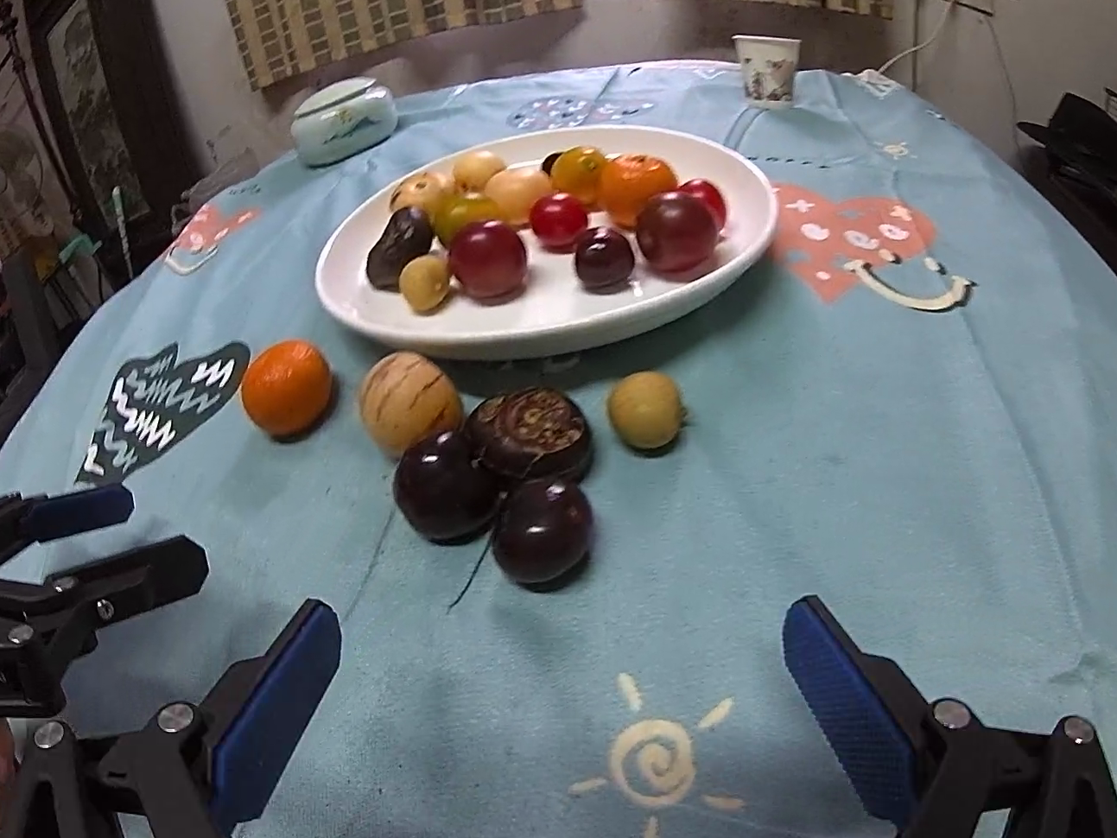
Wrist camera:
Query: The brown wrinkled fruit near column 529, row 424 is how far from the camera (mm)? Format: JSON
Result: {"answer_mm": 178}
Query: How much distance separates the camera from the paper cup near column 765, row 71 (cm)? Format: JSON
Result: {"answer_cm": 41.7}
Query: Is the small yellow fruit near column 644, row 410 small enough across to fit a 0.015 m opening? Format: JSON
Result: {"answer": false}
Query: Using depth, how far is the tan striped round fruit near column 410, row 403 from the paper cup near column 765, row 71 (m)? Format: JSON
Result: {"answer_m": 0.519}
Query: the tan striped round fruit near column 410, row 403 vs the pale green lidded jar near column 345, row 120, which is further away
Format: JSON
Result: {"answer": "pale green lidded jar"}
